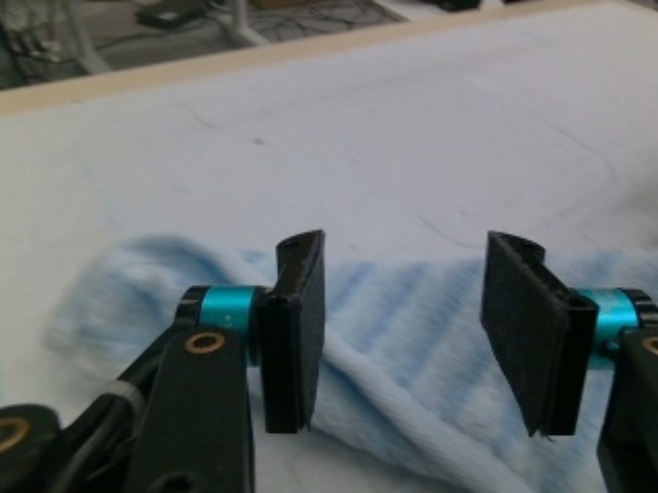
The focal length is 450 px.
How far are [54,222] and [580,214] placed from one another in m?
0.269

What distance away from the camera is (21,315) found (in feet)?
0.596

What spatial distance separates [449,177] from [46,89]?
0.874 ft

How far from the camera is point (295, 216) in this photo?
0.227 metres

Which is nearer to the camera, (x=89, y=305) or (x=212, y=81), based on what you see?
(x=89, y=305)

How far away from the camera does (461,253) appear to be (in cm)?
21.3

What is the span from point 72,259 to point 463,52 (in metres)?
0.342

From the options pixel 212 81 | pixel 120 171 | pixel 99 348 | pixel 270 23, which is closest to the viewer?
pixel 99 348

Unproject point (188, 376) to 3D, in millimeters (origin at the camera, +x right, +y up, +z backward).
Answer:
(-19, -18, -63)

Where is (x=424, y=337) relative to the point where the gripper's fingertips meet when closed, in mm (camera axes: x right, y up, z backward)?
(19, -28, -58)

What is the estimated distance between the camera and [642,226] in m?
0.233

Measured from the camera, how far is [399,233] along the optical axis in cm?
22.1

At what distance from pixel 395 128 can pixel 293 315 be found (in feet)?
0.782

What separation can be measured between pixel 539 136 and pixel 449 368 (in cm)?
20.2

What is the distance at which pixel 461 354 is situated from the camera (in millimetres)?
164

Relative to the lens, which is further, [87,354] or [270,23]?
[270,23]

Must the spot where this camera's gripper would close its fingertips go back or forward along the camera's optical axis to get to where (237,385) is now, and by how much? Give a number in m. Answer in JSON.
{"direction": "back", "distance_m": 0.051}

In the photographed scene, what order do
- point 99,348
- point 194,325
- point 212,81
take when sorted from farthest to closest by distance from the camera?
point 212,81 → point 99,348 → point 194,325

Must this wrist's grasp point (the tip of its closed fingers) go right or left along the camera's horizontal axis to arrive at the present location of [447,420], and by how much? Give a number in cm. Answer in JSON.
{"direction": "right", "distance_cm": 2.2}

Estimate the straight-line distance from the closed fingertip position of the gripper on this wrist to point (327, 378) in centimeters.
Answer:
4.8

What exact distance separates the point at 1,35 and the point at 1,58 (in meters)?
0.058

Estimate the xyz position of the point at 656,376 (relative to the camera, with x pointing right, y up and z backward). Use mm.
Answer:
(45, -18, -57)

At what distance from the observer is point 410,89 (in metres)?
0.329

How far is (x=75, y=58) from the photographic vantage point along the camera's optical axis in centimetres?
160.0

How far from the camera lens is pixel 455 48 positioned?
0.389 metres

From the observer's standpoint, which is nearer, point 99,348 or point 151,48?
point 99,348

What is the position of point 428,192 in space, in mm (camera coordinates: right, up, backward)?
(56, 30, -245)
